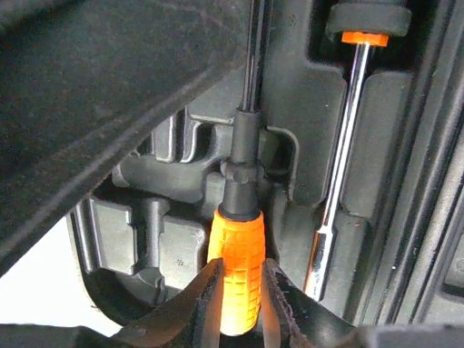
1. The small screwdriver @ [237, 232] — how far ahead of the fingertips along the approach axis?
The small screwdriver @ [237, 232]: 0.7 centimetres.
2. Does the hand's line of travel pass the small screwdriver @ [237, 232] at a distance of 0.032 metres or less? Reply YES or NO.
YES
